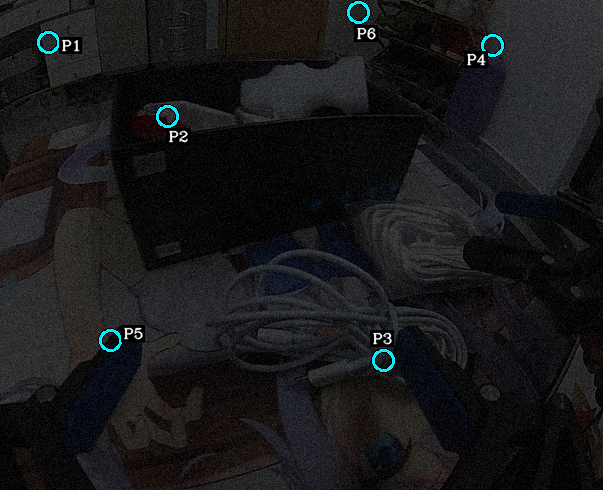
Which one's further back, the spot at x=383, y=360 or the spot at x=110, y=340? the spot at x=383, y=360
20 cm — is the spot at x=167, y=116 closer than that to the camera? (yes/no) yes
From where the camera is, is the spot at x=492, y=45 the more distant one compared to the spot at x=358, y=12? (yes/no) no
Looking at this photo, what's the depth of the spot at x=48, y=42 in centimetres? 94.7 cm
